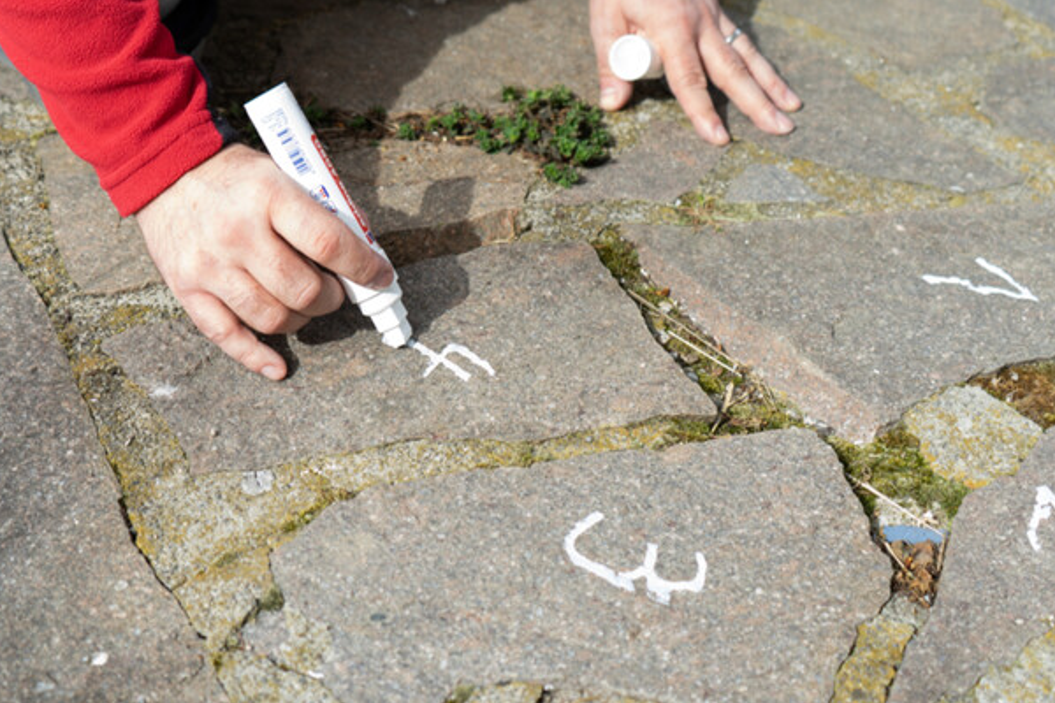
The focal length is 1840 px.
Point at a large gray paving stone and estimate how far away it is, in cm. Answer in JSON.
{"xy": [570, 614], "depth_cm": 86.1}
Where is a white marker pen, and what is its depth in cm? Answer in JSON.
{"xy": [326, 192], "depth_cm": 95.8}
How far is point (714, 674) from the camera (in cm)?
83.9
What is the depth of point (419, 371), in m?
0.991
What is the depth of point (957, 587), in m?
0.887
